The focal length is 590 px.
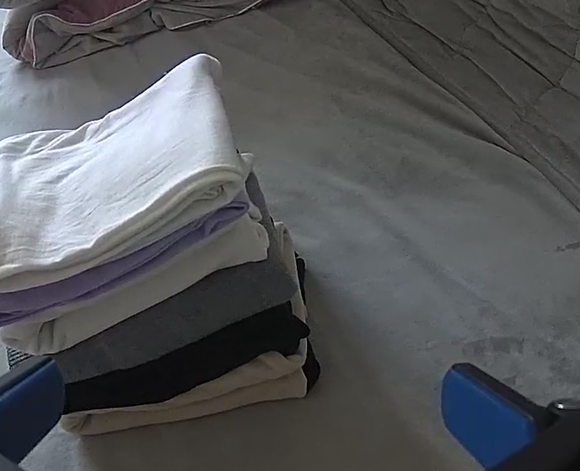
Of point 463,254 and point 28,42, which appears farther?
point 28,42

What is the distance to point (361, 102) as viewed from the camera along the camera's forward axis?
0.646 metres

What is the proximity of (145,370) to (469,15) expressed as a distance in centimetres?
53.0

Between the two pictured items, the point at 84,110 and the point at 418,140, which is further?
the point at 84,110

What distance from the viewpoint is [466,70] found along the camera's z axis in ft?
2.027

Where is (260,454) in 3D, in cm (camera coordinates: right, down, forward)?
(-1.9, 15.5, 39.6)

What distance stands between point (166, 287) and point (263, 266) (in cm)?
6.1

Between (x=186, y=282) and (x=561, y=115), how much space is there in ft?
1.281

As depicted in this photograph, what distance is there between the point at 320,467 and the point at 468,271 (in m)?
0.201

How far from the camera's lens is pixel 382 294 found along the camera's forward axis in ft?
1.550

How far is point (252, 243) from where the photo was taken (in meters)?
0.358

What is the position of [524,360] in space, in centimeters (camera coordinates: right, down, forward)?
(17.7, 9.4, 41.2)

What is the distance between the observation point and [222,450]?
401 millimetres

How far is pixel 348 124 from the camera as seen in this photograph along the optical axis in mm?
625

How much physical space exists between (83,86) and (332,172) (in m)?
0.412

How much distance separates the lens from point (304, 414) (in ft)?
1.354

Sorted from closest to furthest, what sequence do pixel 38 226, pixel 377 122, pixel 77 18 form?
pixel 38 226 < pixel 377 122 < pixel 77 18

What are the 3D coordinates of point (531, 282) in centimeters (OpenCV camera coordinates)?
(19.8, 3.9, 45.2)

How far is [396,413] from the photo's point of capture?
0.403 meters

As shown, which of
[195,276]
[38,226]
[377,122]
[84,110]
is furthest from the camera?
[84,110]

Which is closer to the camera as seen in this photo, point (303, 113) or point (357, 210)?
point (357, 210)

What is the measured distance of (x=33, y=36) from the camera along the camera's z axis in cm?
79.8

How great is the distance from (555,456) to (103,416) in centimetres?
39.0
